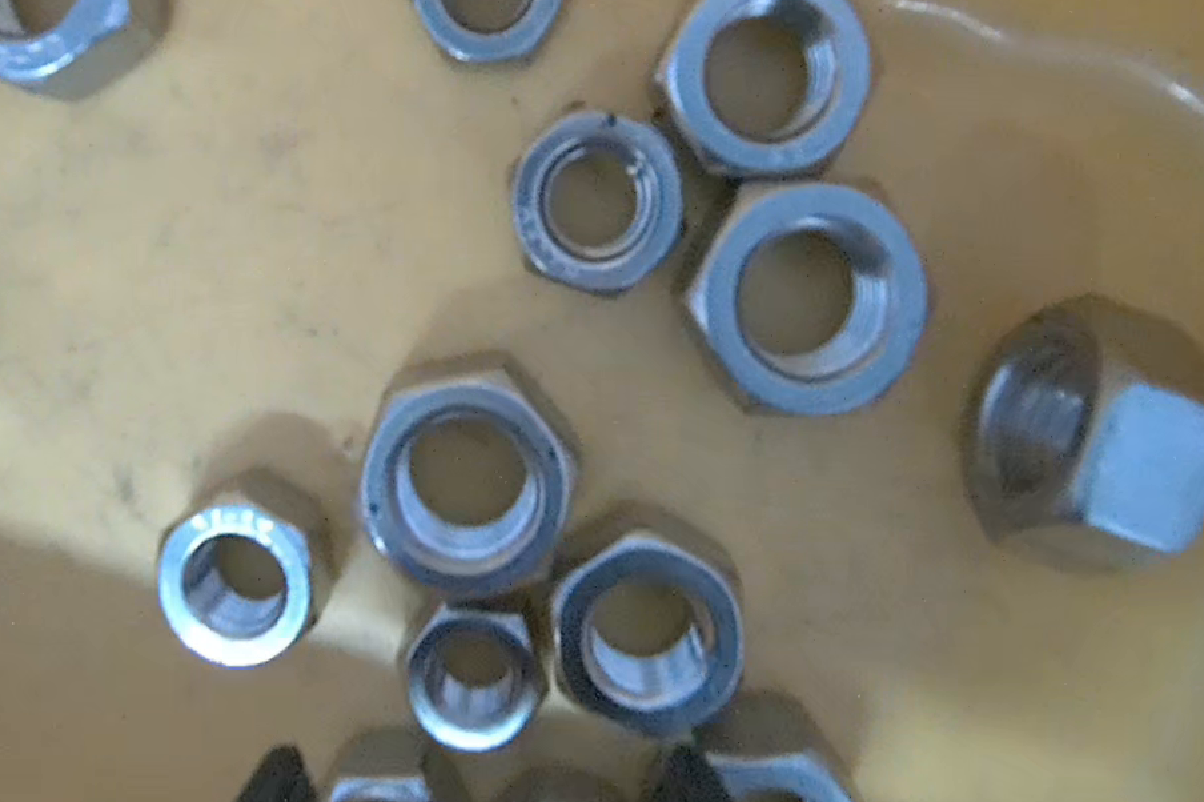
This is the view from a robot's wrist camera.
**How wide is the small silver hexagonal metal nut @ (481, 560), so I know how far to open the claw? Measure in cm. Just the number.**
2.3

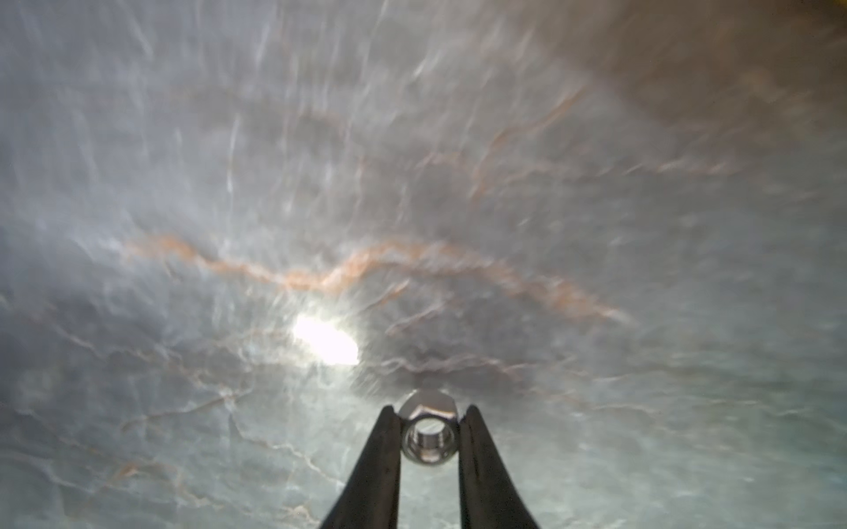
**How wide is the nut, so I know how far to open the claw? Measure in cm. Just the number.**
1.7

